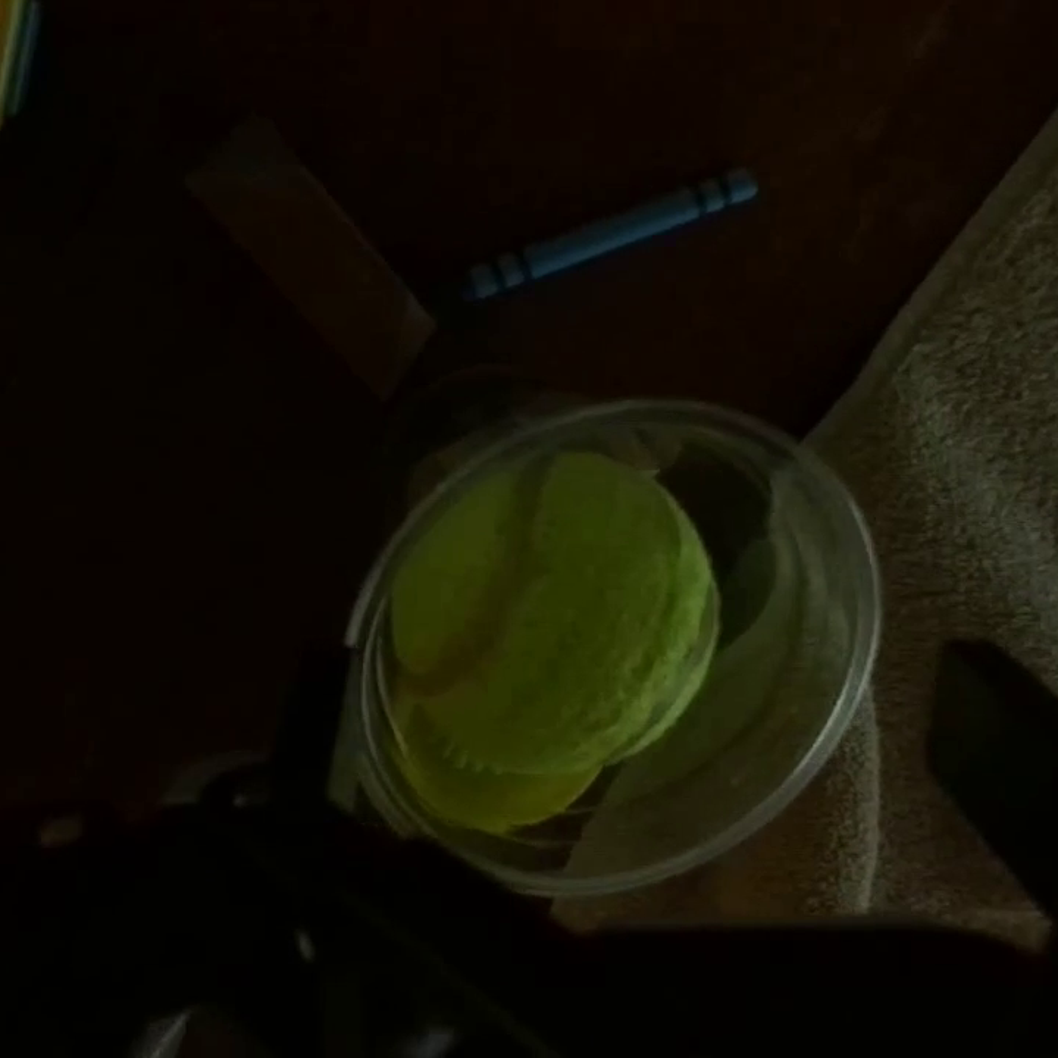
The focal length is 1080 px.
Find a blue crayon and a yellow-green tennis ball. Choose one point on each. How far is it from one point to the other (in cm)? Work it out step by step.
Blue crayon: at (610, 237), depth ≈ 26.1 cm
Yellow-green tennis ball: at (551, 603), depth ≈ 18.4 cm
Offset in the image plane ≈ 8.7 cm
Depth offset = 26.1 − 18.4 = 7.7 cm
Straight-line distance = √(offset in the image plane² + depth offset²) = √(8.7² + 7.7²) = 11.6 cm
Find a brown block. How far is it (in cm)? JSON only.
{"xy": [316, 256], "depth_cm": 23.4}
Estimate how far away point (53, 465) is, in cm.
26.2
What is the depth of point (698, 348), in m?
0.283
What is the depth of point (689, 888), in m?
0.342
